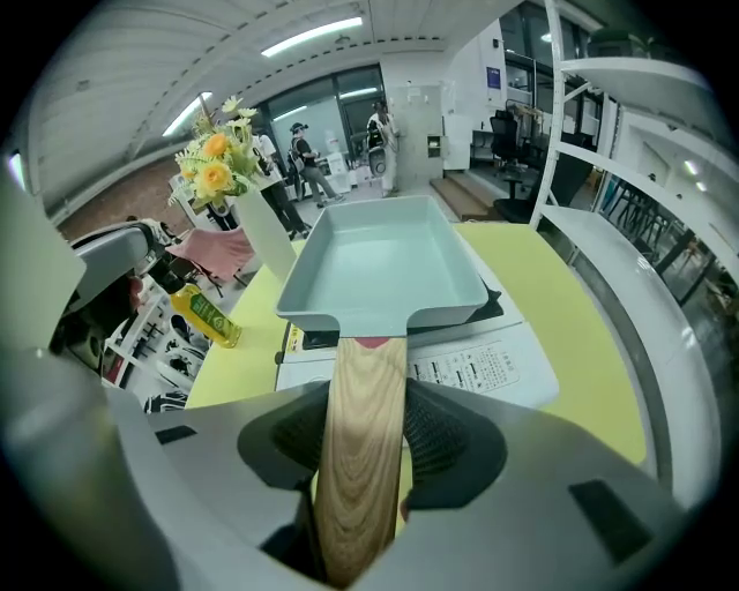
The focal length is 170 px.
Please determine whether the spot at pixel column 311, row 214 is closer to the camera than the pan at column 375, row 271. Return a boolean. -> False
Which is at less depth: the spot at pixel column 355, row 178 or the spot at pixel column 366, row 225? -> The spot at pixel column 366, row 225
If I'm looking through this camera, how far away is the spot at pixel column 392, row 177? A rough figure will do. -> Approx. 254 centimeters
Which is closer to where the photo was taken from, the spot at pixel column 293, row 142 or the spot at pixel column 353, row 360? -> The spot at pixel column 353, row 360
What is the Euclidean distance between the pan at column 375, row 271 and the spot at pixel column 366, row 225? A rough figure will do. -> Approx. 9 centimeters
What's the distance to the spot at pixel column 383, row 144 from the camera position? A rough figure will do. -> Approx. 218 centimeters
